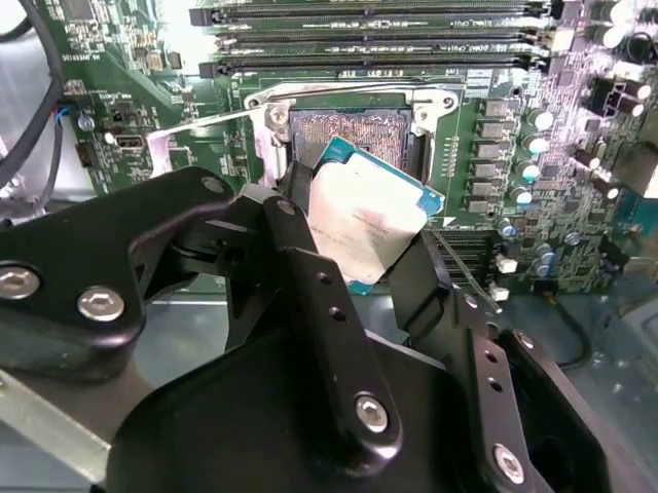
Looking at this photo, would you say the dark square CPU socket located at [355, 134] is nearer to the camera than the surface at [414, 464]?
No.
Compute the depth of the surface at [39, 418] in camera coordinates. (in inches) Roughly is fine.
Approximately 2 in.
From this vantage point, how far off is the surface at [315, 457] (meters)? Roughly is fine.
Its depth is about 0.06 m.
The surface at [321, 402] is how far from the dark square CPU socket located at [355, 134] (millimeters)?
I'd say 161 mm.
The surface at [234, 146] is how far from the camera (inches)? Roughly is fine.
It's roughly 8 in from the lens.
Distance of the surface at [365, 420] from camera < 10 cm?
Yes.
